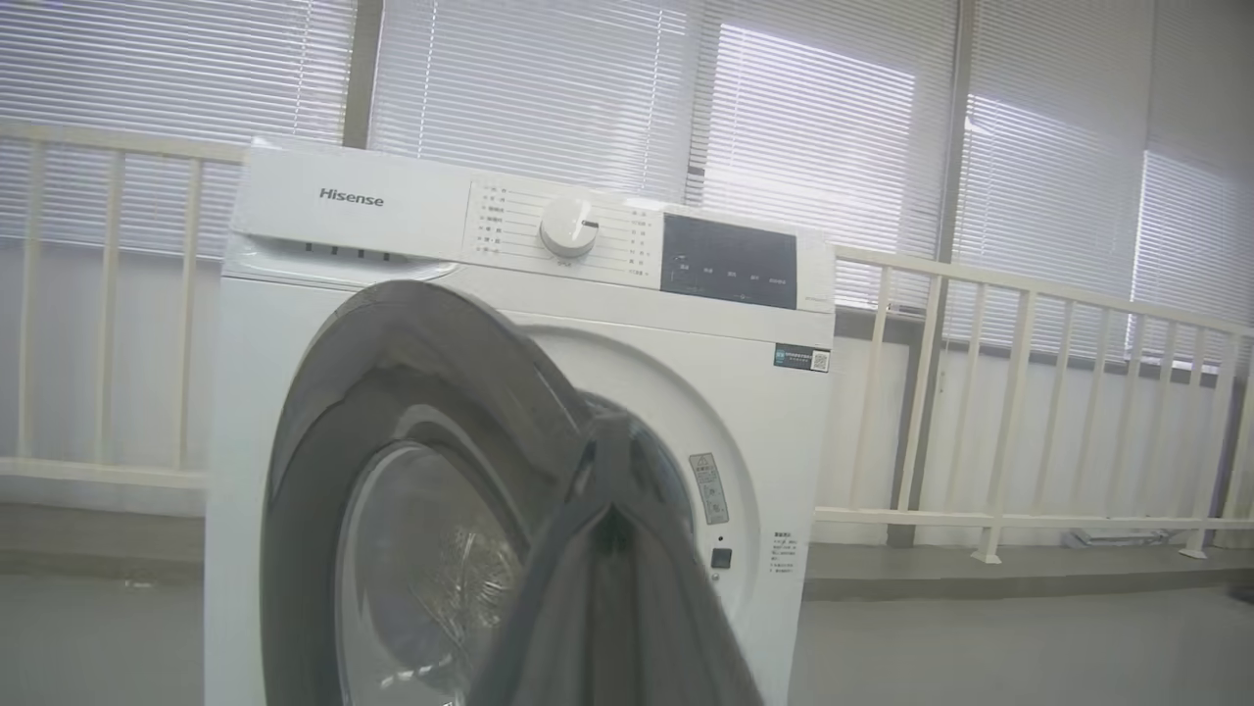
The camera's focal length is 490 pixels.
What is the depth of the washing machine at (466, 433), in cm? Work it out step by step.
Real size ≈ 57.1 cm
Edges: (214, 420), (819, 453)
Size in the image = √((819 − 214)² + (453 − 420)²) = 606 px
Depth = focal length × real size / size in the image = 490 × 57.1 / 606 = 46.2 cm
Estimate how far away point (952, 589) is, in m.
1.364
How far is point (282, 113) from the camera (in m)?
1.144
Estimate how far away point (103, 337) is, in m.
1.047
